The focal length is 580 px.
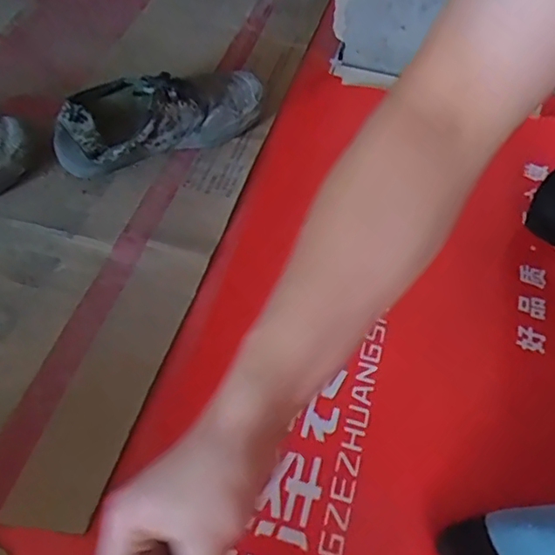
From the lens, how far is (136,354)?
21.91 inches

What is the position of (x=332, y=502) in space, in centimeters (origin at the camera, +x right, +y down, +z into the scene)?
(4.7, 19.3, 49.4)

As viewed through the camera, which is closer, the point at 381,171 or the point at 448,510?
the point at 381,171

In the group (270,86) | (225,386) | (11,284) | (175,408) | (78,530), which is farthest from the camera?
(270,86)

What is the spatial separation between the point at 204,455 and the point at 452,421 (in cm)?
30.8

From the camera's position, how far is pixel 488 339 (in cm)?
59.2

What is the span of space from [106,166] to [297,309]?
0.43m

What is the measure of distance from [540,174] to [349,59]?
0.32 m

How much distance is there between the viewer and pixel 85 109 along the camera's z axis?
2.275ft

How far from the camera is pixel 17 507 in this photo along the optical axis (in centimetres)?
47.4

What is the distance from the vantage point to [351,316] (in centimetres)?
34.7

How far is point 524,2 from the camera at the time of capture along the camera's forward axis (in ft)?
1.06

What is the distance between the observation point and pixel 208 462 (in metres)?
0.31

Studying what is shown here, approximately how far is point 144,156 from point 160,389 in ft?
1.01

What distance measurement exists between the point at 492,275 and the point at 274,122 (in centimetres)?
34.1

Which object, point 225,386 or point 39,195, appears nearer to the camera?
point 225,386

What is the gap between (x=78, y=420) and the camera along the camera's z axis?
1.711ft

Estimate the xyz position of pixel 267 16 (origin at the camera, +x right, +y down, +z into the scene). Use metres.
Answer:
(-0.016, -0.404, 0.891)

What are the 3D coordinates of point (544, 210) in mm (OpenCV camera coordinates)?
(287, -72, 619)

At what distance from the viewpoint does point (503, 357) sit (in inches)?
22.95

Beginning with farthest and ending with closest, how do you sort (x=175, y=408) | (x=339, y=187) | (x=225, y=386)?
(x=175, y=408), (x=339, y=187), (x=225, y=386)

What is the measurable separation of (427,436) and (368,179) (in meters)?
0.28

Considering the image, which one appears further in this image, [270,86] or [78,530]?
[270,86]
